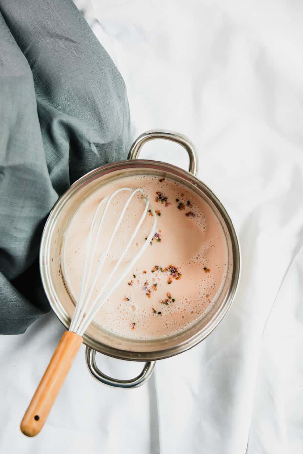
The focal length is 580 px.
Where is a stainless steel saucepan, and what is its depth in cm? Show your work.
Pixel: (58, 282)
Opposite edges: (127, 386), (143, 133)
Span in pixels = sqrt((143 - 127)^2 + (386 - 133)^2) = 254 px
Physical span: about 27.0 cm
Distance from the camera = focal length * physical span / span in pixels = 580 * 27.0 / 254 = 61.7 cm
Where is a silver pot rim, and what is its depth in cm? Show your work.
Pixel: (157, 168)
Opposite edges: (110, 164), (172, 355)
Span in pixels = sqrt((172 - 110)^2 + (355 - 164)^2) = 201 px
Physical span: about 21.2 cm
Distance from the camera = focal length * physical span / span in pixels = 580 * 21.2 / 201 = 61.2 cm
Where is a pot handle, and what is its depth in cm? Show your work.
Pixel: (169, 137)
Opposite edges: (136, 138), (196, 152)
Span in pixels = sqrt((196 - 136)^2 + (152 - 138)^2) = 62 px
Physical span: about 6.5 cm
Distance from the camera = focal length * physical span / span in pixels = 580 * 6.5 / 62 = 60.8 cm
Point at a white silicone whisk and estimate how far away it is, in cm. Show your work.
Pixel: (84, 309)
Opposite edges: (28, 434), (136, 189)
Span in pixels = sqrt((136 - 28)^2 + (434 - 189)^2) = 268 px
Physical span: about 26.0 cm
Distance from the camera = focal length * physical span / span in pixels = 580 * 26.0 / 268 = 56.3 cm
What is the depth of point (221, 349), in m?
0.677
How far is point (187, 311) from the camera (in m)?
0.661
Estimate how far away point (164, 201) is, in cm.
67.1
